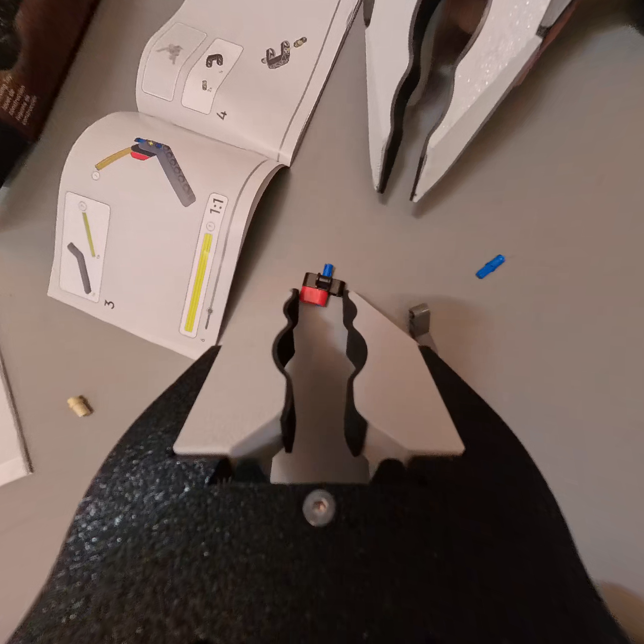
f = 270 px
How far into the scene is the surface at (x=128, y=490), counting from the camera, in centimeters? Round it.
approximately 6 cm
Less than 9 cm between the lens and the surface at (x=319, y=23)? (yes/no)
no
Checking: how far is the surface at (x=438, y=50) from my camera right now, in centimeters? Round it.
approximately 17 cm
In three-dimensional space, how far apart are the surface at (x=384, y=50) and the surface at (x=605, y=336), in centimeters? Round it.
approximately 18 cm
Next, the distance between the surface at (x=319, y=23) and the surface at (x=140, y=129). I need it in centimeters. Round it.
approximately 13 cm
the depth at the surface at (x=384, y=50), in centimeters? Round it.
approximately 12 cm
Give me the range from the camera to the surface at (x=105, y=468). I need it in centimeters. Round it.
approximately 6 cm
